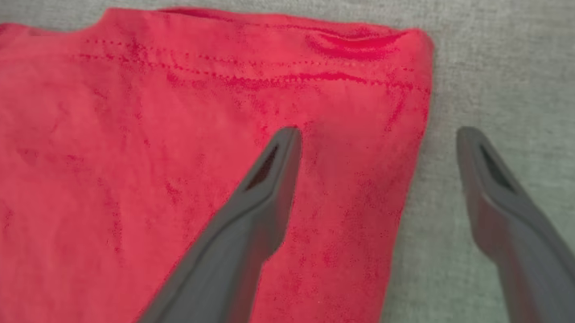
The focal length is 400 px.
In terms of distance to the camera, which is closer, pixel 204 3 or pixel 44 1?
pixel 204 3

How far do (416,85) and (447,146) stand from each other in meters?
0.02

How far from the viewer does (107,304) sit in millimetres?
149

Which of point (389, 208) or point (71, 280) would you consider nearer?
point (389, 208)

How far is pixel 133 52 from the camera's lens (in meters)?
0.16

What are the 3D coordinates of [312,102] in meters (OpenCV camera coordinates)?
(0.009, -0.021, 0.138)

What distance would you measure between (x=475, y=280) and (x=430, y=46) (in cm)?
8.0

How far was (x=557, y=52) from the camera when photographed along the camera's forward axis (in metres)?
0.12

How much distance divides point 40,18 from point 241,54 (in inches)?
4.21

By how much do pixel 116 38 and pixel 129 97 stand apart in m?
0.03

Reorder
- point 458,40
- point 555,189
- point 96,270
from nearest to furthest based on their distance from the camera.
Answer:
point 555,189, point 458,40, point 96,270

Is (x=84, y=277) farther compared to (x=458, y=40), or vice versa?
(x=84, y=277)

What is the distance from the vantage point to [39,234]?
0.16 metres

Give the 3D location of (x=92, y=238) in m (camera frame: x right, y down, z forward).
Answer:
(-0.067, 0.026, 0.156)

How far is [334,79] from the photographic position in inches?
5.36

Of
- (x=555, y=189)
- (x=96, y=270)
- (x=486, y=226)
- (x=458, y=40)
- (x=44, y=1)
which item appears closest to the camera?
(x=486, y=226)

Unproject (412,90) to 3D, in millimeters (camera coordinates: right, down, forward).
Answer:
(41, -24, 127)

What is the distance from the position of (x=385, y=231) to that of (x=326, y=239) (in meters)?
0.02

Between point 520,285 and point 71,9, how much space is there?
20.5cm

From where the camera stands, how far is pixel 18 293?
159mm

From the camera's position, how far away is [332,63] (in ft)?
0.45

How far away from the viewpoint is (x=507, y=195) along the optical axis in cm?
7.8

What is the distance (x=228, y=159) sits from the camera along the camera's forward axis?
0.473ft
